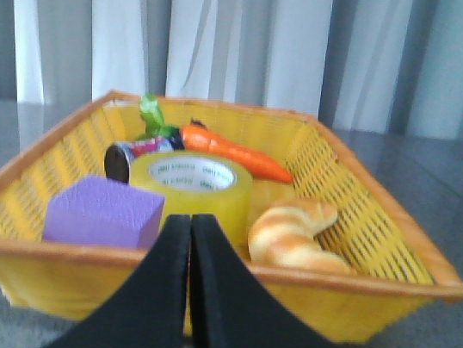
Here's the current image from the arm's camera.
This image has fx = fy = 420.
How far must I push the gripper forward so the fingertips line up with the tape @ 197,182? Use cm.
That'd be 27.5 cm.
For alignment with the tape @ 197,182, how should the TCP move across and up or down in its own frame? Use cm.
To line the gripper up with the tape @ 197,182 in its own frame, it should move 0.2 cm to the right and 11.1 cm down.
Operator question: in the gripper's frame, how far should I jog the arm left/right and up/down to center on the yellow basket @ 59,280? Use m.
It's 0.079 m to the left and 0.092 m down in the gripper's frame.
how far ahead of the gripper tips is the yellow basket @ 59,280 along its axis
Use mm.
I'd say 106 mm.
